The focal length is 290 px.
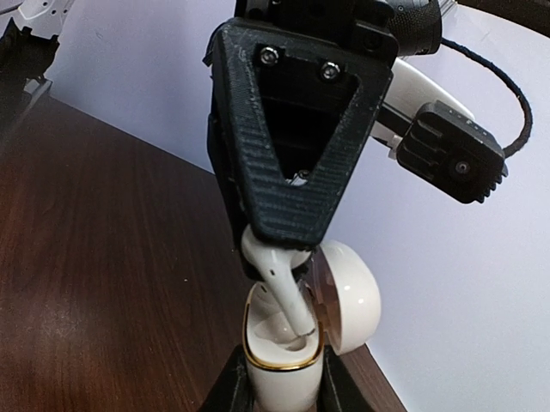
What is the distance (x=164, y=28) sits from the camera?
1.630 ft

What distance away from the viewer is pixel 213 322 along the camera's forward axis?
348 mm

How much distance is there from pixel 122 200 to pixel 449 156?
419 mm

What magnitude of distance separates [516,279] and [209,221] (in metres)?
0.633

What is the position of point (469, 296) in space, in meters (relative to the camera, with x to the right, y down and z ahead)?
(0.396, 0.192, 0.496)

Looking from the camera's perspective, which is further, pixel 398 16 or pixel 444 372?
pixel 444 372

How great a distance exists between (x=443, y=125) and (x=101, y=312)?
12.44 inches

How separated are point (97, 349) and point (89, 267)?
0.098 m

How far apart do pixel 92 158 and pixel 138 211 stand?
12.8cm

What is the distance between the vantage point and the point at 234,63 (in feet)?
0.268

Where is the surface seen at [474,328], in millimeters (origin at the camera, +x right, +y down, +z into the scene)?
(400, 254, 465)

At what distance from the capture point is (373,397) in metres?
0.429

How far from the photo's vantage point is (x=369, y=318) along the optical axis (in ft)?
0.238

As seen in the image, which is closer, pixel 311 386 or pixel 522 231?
pixel 311 386

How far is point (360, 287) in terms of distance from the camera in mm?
75

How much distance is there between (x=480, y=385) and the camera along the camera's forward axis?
0.408m

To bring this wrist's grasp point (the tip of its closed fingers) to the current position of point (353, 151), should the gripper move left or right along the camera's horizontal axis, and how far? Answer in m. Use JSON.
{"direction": "right", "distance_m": 0.019}

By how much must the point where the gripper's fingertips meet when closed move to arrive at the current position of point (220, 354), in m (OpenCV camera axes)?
(-0.072, 0.124, 0.220)

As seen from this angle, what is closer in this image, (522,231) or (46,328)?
(46,328)

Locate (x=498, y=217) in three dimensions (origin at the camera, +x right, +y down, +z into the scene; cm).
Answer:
(47.3, 2.9, 50.4)

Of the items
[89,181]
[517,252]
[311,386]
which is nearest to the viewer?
[311,386]

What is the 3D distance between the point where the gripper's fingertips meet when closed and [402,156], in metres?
0.104

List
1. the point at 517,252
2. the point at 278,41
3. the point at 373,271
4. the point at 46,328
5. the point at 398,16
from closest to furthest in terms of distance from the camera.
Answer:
the point at 278,41
the point at 398,16
the point at 46,328
the point at 517,252
the point at 373,271

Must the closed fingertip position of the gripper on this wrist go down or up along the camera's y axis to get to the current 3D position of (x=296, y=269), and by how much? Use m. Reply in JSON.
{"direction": "up", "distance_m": 0.038}

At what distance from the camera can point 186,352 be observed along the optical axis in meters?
0.280

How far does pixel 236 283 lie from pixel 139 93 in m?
0.456

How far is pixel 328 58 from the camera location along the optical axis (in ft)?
0.298
